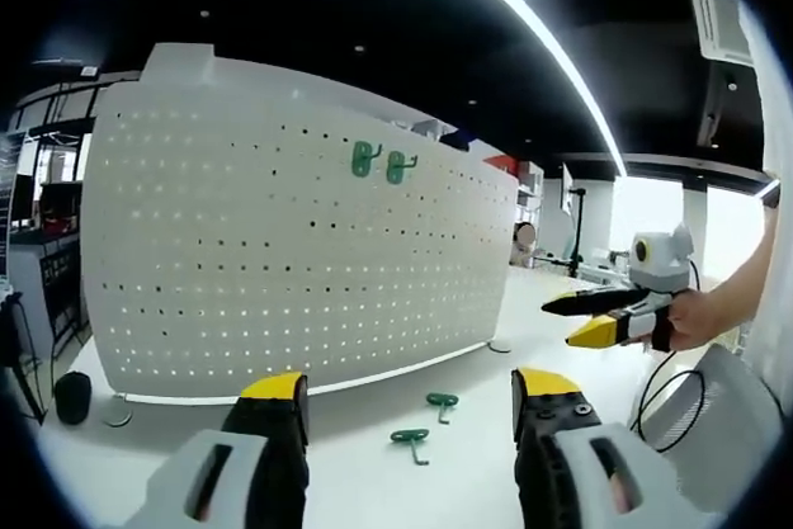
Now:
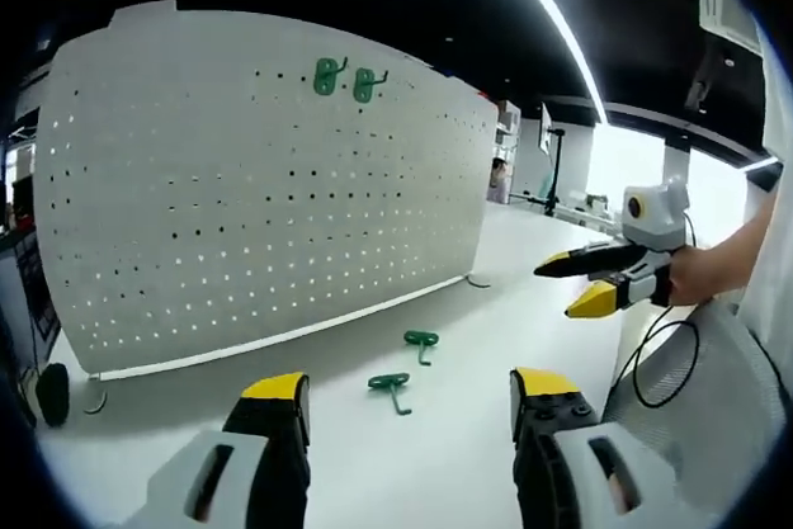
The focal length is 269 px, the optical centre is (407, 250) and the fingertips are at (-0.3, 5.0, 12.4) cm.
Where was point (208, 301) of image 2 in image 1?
[237, 351]
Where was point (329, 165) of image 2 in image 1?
[359, 233]
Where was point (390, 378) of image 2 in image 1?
[410, 433]
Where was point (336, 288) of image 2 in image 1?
[364, 348]
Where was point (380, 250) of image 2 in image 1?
[405, 312]
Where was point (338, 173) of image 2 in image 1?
[367, 240]
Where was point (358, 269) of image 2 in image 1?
[385, 331]
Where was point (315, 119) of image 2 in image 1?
[351, 196]
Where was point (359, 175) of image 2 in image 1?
[388, 243]
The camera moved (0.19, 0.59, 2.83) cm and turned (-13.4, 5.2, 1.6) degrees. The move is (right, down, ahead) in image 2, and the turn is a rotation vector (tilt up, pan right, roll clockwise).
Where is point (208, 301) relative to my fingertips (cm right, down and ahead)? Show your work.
In image 1: (237, 351)
Lens distortion: too large to triangulate
Estimated depth ≈ 22.5 cm
Right of the camera ≈ -21.1 cm
Down from the camera ≈ 5.4 cm
Offset = (right, down, depth) − fingertips = (-21.1, 5.4, 22.5) − (-0.3, 5.0, 12.4) = (-20.8, 0.4, 10.1) cm
Would the fingertips close on that exact spot? no
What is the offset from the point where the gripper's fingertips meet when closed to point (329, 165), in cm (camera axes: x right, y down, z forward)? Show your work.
In image 1: (359, 233)
Lens distortion: small
With the camera's turn undone = (359, 233) rotated by (13.4, -5.2, -1.6) degrees = (329, 168)
Disparity in y = 168 − 165 = 3 px, too small to triangulate
Estimated depth ≈ 28.3 cm
Right of the camera ≈ -8.8 cm
Down from the camera ≈ -9.5 cm
Offset = (right, down, depth) − fingertips = (-8.8, -9.5, 28.3) − (-0.3, 5.0, 12.4) = (-8.5, -14.5, 15.9) cm
Would the fingertips close on that exact spot? no
